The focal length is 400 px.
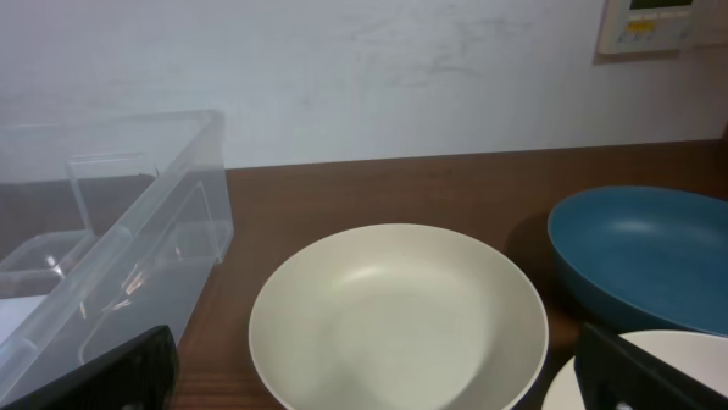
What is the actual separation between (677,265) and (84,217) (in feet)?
2.051

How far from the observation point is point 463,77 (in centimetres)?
56.2

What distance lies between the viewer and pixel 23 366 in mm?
157

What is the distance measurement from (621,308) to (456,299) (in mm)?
118

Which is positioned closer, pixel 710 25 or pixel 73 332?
pixel 73 332

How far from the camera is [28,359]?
0.522 feet

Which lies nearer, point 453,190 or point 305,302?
point 305,302

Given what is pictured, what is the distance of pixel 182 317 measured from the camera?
320 mm

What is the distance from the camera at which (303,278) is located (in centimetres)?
33.1

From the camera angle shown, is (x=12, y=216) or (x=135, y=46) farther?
(x=135, y=46)

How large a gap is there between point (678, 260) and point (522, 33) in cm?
34.1

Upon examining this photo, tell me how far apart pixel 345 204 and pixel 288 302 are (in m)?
0.211

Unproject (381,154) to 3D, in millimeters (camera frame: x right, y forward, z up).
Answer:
(27, 620, 79)

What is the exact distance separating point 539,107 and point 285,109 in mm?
377

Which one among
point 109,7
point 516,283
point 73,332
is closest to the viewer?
point 73,332

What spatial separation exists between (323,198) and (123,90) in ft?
1.103

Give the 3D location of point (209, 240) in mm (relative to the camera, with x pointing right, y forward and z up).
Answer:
(-148, 381, -34)

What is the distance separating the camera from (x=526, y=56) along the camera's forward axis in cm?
54.8

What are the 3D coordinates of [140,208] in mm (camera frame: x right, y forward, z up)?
(-138, 245, -2)

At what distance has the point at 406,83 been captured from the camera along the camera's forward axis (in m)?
0.567

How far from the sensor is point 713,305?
0.318 meters

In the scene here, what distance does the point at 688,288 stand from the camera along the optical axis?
33.7 cm

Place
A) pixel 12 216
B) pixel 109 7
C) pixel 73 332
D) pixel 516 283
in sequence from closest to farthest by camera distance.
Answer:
pixel 73 332 → pixel 516 283 → pixel 12 216 → pixel 109 7
